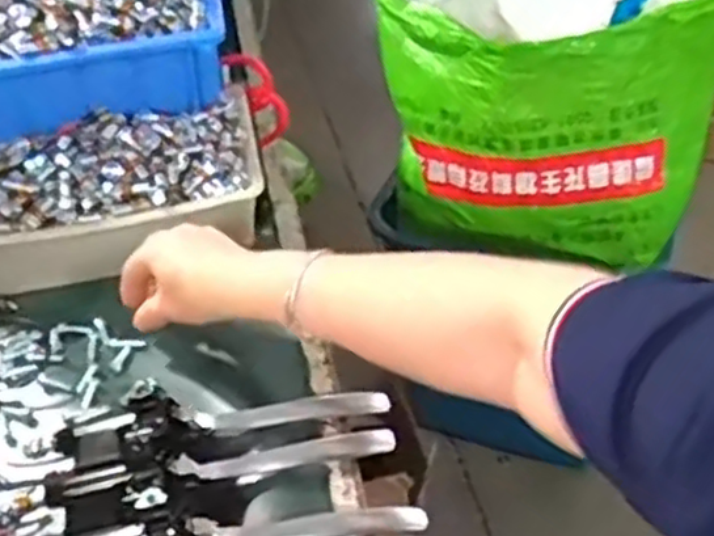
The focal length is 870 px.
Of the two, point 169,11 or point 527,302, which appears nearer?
point 527,302

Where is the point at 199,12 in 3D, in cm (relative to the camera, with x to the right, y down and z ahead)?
(-12.6, -20.7, 72.1)

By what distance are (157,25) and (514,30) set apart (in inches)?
26.21

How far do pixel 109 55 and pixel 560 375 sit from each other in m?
0.451

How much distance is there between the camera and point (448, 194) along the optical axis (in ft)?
3.563

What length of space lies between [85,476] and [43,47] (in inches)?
12.93

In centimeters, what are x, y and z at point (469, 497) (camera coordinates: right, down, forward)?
(18.0, 36.4, 135.6)

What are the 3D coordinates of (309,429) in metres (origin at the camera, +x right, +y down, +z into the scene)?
(-0.031, 0.110, 0.593)

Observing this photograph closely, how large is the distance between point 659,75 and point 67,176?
659 millimetres

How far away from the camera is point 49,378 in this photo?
0.652 m

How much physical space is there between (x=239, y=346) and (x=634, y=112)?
22.96 inches

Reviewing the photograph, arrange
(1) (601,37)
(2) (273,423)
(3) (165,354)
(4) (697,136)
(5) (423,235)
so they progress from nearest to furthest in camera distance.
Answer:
(2) (273,423) → (3) (165,354) → (1) (601,37) → (4) (697,136) → (5) (423,235)

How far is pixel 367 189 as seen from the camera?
2.069m

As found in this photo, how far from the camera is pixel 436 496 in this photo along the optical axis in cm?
134.7

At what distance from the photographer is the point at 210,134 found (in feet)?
2.380

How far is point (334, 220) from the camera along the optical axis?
6.706 ft

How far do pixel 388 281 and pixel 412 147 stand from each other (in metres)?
0.626

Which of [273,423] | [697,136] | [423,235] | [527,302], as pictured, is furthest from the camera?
[423,235]

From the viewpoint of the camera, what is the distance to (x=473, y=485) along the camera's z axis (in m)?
1.362

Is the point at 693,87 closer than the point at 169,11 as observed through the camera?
No

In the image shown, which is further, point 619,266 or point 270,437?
point 619,266

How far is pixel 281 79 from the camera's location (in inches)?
89.51

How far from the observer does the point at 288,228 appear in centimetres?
77.1
